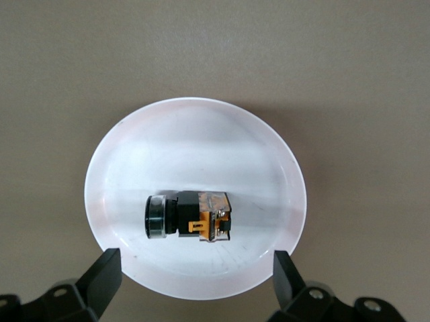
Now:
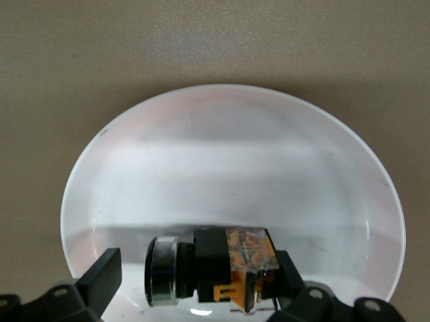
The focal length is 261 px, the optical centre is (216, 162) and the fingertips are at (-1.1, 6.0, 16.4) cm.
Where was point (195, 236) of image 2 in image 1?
[177, 196]
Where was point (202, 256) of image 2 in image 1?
[181, 204]
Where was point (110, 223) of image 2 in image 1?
[116, 188]
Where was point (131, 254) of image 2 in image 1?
[131, 212]
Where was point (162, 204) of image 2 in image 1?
[154, 176]
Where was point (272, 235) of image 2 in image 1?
[228, 195]
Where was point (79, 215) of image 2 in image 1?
[96, 180]
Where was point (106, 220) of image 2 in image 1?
[114, 186]
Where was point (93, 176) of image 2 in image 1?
[108, 154]
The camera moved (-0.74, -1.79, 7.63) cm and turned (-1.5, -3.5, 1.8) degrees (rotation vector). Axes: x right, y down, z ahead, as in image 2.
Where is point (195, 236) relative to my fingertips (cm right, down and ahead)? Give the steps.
Same point in image 1: (177, 196)
Lens distortion: small
With the camera's turn undone = (177, 196) rotated by (1.5, 3.5, -1.8) degrees = (194, 190)
Parallax in y = 190 - 236 = -46 px
Pixels from centre = 190 - 162 = 28 px
Depth = (focal length * move down - pixels from centre * move ahead) / parallax = (261 * (-1.79) - 28 * 7.63) / (-46) = (-467.19 - 213.64) / (-46) = -680.83 / (-46) = 14.8 cm
Right of the camera = (x - centre x) * depth / focal length = (195 - 216) * 14.8 / 261 = -1.2 cm
Down from the camera = (y - centre y) * depth / focal length = (236 - 162) * 14.8 / 261 = 4.2 cm
From the fingertips = (right, down, depth) - fingertips = (-1.2, 4.2, 14.8) - (-1.1, 6.0, 16.4) = (-0.1, -1.8, -1.6) cm
Between the fingers? no
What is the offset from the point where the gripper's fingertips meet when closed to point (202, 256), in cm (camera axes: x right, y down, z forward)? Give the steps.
Same point in image 1: (181, 204)
Lens distortion: small
With the camera's turn undone = (181, 204) rotated by (1.5, 3.5, -1.8) degrees = (198, 198)
Parallax in y = 198 - 256 = -58 px
Pixels from centre = 198 - 162 = 36 px
Depth = (focal length * move down - pixels from centre * move ahead) / parallax = (261 * (-1.79) - 36 * 7.63) / (-58) = (-467.19 - 274.68) / (-58) = -741.87 / (-58) = 12.8 cm
Right of the camera = (x - centre x) * depth / focal length = (202 - 216) * 12.8 / 261 = -0.7 cm
Down from the camera = (y - centre y) * depth / focal length = (256 - 162) * 12.8 / 261 = 4.6 cm
From the fingertips = (right, down, depth) - fingertips = (-0.7, 4.6, 12.8) - (-1.1, 6.0, 16.4) = (0.4, -1.4, -3.6) cm
Between the fingers? maybe
